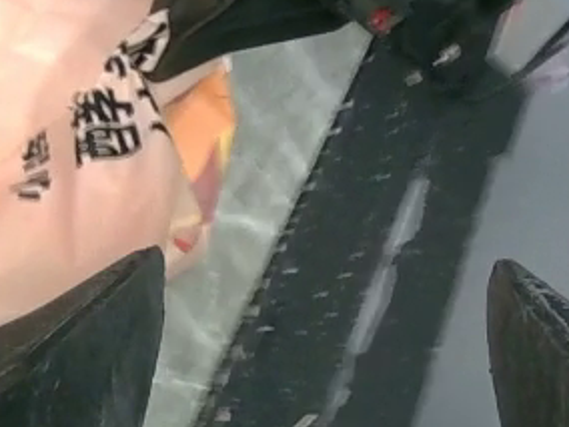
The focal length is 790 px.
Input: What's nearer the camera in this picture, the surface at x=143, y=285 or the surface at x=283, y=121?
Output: The surface at x=143, y=285
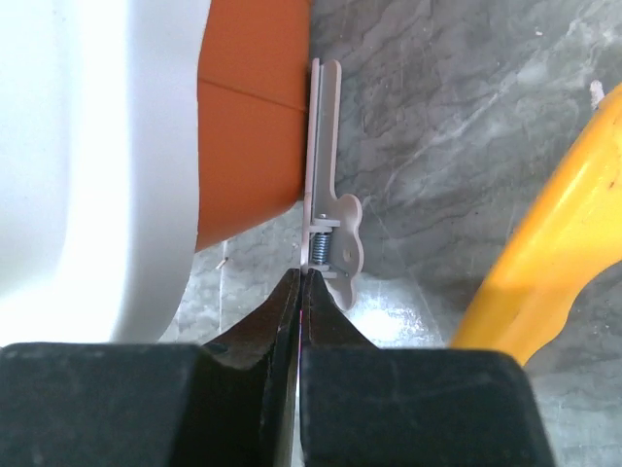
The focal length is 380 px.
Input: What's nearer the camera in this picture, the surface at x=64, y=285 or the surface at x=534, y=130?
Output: The surface at x=64, y=285
